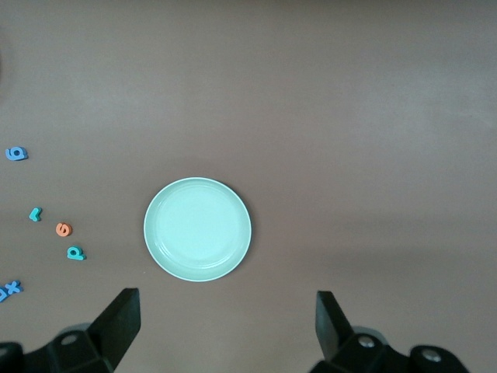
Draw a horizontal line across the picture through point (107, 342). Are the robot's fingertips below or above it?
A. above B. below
A

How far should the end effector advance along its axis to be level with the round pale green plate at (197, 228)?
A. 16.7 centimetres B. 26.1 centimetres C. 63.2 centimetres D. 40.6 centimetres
D

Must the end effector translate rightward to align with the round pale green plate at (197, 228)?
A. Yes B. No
B

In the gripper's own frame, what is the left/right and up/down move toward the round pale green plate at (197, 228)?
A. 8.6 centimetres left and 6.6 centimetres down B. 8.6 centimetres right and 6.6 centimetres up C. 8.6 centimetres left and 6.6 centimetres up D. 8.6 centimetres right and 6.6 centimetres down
A

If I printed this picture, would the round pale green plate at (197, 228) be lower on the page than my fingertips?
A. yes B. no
B

